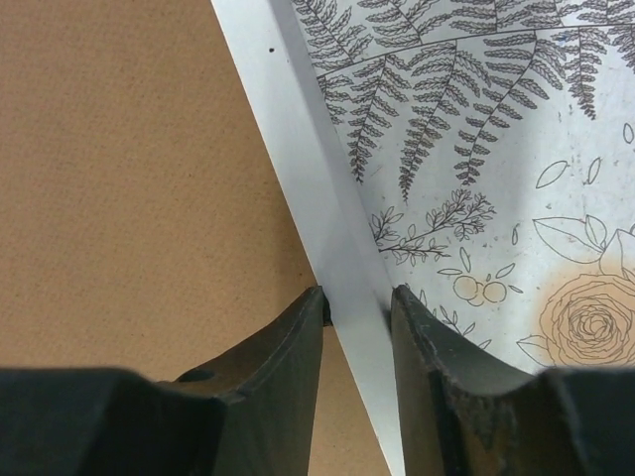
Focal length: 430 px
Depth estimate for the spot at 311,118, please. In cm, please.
The spot at 311,118 sits about 14.1 cm away.
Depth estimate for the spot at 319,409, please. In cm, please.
The spot at 319,409 sits about 17.6 cm away.
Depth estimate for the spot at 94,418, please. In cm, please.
The spot at 94,418 sits about 3.3 cm away.
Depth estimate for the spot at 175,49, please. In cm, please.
The spot at 175,49 sits about 15.6 cm away.
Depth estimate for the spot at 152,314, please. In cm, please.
The spot at 152,314 sits about 18.2 cm away.
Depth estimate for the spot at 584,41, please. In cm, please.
The spot at 584,41 sits about 12.9 cm away.
